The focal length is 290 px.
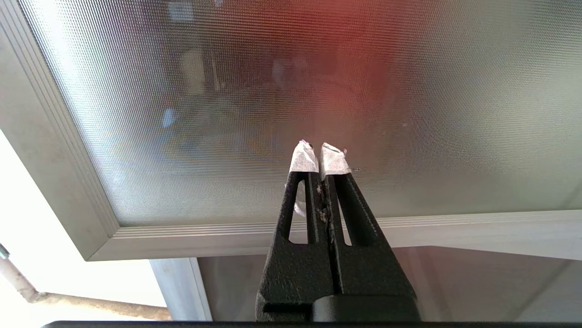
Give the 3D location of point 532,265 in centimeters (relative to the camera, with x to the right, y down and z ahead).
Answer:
(27.8, 11.7, 33.5)

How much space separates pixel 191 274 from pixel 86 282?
75.2cm

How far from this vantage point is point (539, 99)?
25.4cm

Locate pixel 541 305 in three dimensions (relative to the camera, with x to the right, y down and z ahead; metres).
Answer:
(0.330, 0.187, 0.382)

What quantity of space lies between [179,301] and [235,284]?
0.373ft

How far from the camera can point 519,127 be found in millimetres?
265

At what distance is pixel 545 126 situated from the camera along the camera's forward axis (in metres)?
0.262

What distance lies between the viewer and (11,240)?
805 mm

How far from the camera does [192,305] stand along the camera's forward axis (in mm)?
454

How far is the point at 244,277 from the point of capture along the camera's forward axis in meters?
0.397

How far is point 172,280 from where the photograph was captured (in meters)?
0.415

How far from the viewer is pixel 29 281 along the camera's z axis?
3.096 feet

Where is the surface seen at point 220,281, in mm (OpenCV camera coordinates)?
(-101, 163, 408)

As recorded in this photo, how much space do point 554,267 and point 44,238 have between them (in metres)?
1.076

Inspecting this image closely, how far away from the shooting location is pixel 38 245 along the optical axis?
0.807 metres
